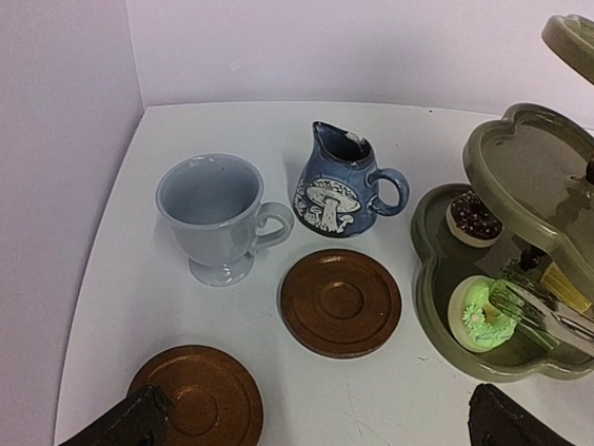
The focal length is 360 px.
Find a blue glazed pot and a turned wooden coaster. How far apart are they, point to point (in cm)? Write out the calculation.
Blue glazed pot: pixel (336, 189), depth: about 34.4 cm
Turned wooden coaster: pixel (342, 303), depth: about 32.0 cm
Difference in the image plane: about 10.5 cm
Depth difference = 34.4 - 32.0 = 2.4 cm
Straight-line distance = sqrt(difference in the image plane^2 + depth difference^2) = sqrt(10.5^2 + 2.4^2) = 10.8 cm
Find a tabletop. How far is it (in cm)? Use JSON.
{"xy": [120, 294], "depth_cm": 30.5}
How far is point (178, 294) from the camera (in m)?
0.31
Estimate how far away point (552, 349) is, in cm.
29.4
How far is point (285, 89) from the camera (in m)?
0.56
